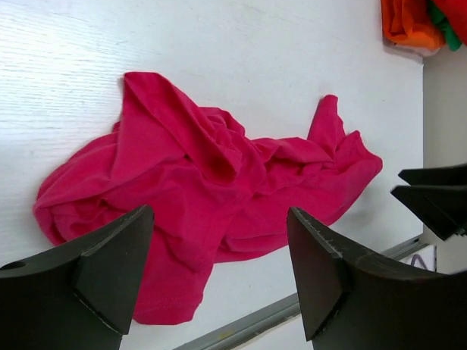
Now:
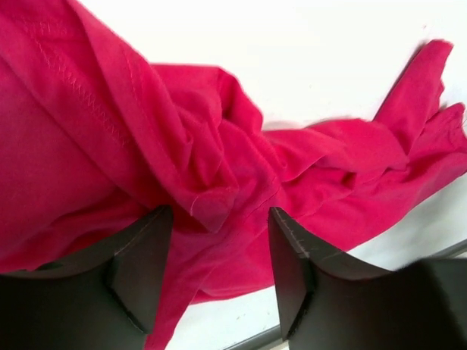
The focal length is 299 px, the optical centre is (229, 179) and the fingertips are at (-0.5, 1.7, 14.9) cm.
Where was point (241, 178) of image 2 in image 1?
[242, 153]
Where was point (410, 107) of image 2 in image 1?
[325, 131]
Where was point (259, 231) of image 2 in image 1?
[253, 191]
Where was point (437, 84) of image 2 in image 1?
[336, 118]
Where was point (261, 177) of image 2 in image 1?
[251, 156]
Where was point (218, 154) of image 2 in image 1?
[229, 139]
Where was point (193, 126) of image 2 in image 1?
[217, 125]
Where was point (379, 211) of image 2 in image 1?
[325, 196]
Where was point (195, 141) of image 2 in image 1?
[218, 130]
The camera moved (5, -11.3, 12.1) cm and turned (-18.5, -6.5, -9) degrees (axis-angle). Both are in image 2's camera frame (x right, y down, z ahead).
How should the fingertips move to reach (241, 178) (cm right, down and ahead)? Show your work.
Same point in image 1: (242, 153)
Lens distortion: small
Without the rotation = (242, 153) rotated by (18.5, 6.5, 9) degrees = (292, 54)
Shift in y = 54 - 178 = -124 px
Pixels from centre = 54 - 179 = -125 px
Depth = (focal length · move down - pixels from centre · move ahead) / shift = (299 · (-11.3) - (-125) · 12.1) / (-124) = (-3378.7 - (-1512.5)) / (-124) = -1866.2 / (-124) = 15.1 cm
Right of the camera = (x - centre x) · depth / focal length = (241 - 229) · 15.1 / 299 = 0.6 cm
Down from the camera = (y - centre y) · depth / focal length = (178 - 179) · 15.1 / 299 = -0.1 cm
From the fingertips = (right, down, depth) - fingertips = (0.6, -0.1, 15.1) - (-0.5, 1.7, 14.9) = (1.1, -1.8, 0.2) cm
Would the fingertips close on that exact spot? maybe
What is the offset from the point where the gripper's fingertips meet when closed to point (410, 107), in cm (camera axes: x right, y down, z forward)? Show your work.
Same point in image 1: (325, 131)
Lens distortion: small
Without the rotation = (325, 131) rotated by (18.5, 6.5, 9) degrees = (393, 40)
Shift in y = 40 - 107 = -67 px
Pixels from centre = 40 - 179 = -139 px
Depth = (focal length · move down - pixels from centre · move ahead) / shift = (299 · (-11.3) - (-139) · 12.1) / (-67) = (-3378.7 - (-1681.9)) / (-67) = -1696.8 / (-67) = 25.3 cm
Right of the camera ≈ 15.5 cm
Down from the camera ≈ -6.2 cm
From the fingertips = (right, down, depth) - fingertips = (15.5, -6.2, 25.3) - (-0.5, 1.7, 14.9) = (16.0, -7.9, 10.4) cm
Would the fingertips close on that exact spot? no
